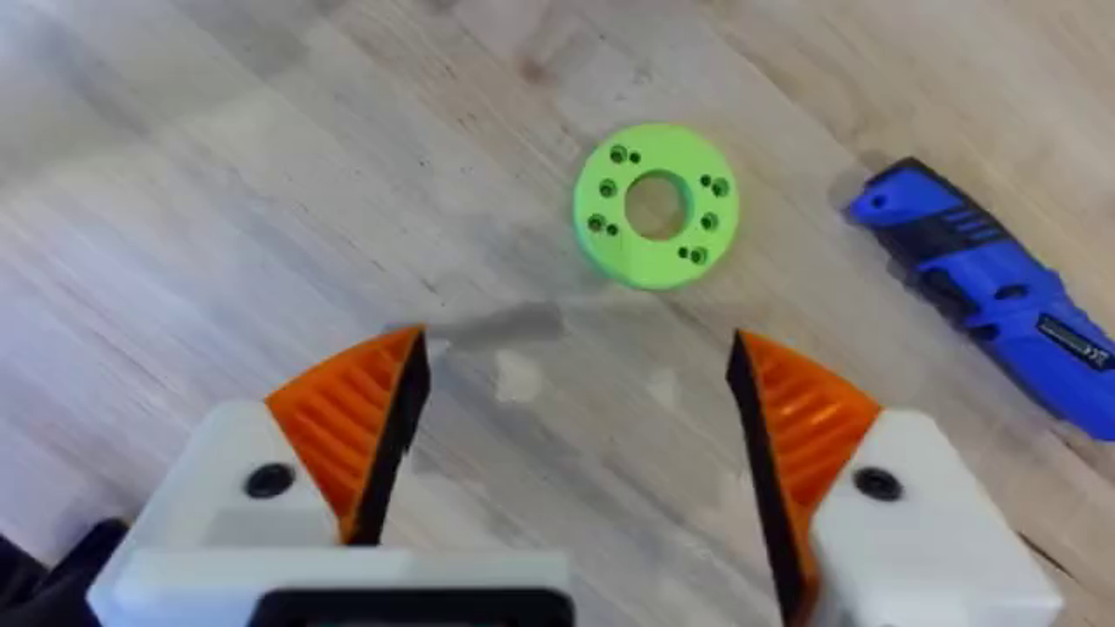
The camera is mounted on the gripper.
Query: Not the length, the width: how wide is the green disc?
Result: 87 millimetres.
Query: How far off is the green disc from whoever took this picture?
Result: 352 millimetres.
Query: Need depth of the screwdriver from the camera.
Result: 332 millimetres.
